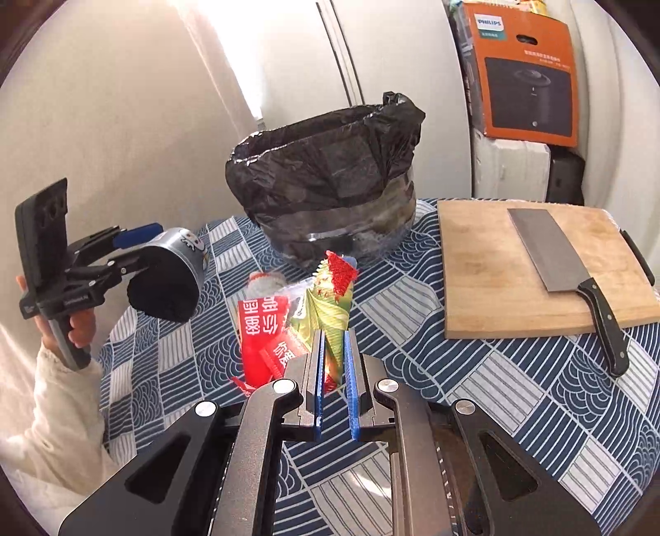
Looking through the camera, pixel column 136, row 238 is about 210 mm away.
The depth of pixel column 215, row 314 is 358 mm.
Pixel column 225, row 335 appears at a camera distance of 320 mm.
